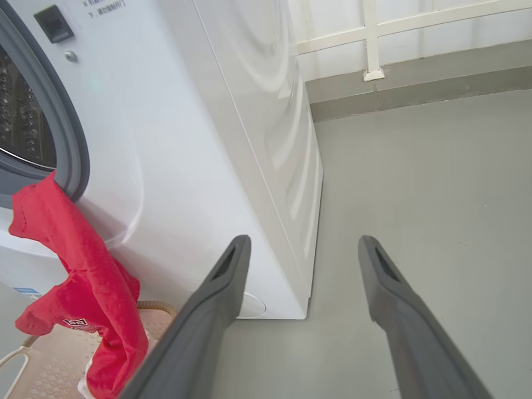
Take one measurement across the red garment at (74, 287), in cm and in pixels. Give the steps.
Real size ≈ 15.2 cm
Edges: (20, 330), (113, 258)
Size in the image = √((113 - 20)² + (330 - 258)²) = 118 px
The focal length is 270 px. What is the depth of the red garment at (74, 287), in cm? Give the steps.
Distance = focal length · real size / size in the image = 270 · 15.2 / 118 = 34.8 cm
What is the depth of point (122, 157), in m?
0.274
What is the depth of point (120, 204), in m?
0.324
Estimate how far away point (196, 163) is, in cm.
24.8
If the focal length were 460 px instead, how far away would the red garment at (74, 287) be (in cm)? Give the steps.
Distance = focal length · real size / size in the image = 460 · 15.2 / 118 = 59.3 cm
